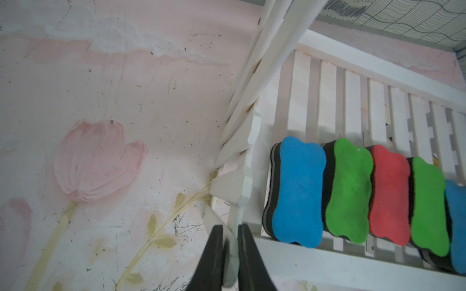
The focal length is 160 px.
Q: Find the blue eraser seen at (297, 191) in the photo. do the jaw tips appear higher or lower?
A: lower
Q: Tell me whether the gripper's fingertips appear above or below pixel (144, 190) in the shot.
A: below
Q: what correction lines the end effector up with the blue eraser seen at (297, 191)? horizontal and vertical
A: 48 millimeters right, 6 millimeters up
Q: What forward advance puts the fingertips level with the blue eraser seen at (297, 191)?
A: 26 millimeters
